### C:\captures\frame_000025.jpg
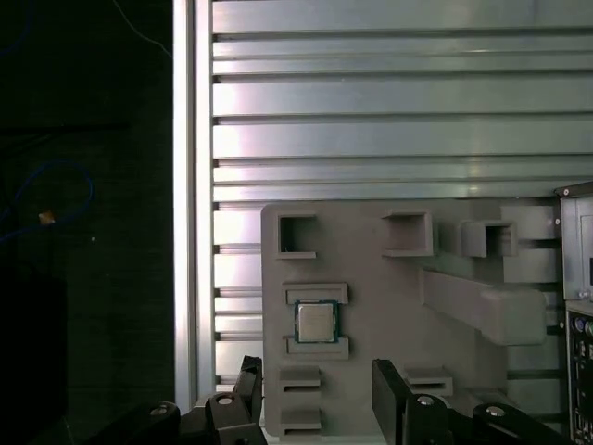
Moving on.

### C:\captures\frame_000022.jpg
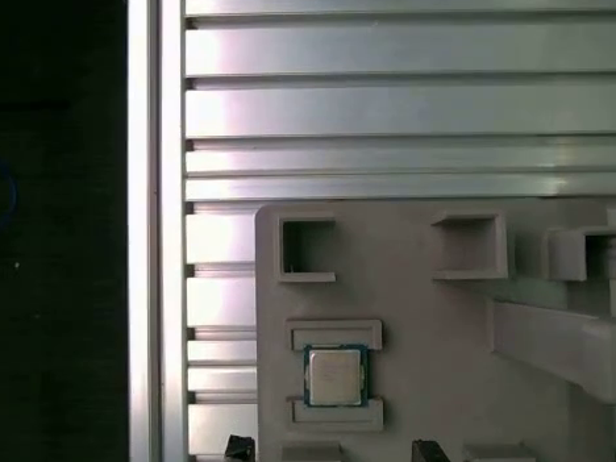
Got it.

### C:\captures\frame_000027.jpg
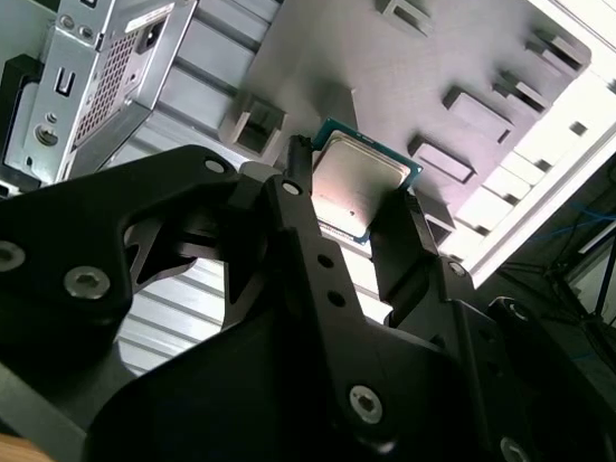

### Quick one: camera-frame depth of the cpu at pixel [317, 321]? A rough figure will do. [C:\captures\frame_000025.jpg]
32 cm, roughly.

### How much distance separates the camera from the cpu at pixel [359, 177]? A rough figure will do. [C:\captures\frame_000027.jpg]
I'd estimate 15 cm.

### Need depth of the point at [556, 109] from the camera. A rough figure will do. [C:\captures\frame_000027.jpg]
That's 35 cm.

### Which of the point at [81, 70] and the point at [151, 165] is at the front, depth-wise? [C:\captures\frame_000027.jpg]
The point at [151, 165] is the nearer one.

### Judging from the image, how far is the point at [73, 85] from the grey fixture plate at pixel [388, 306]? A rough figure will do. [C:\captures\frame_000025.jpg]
It's about 133 cm.

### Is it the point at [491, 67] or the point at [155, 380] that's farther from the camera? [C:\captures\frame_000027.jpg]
The point at [491, 67].

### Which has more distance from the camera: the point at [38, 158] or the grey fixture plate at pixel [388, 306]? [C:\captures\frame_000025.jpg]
The point at [38, 158], I'd say.

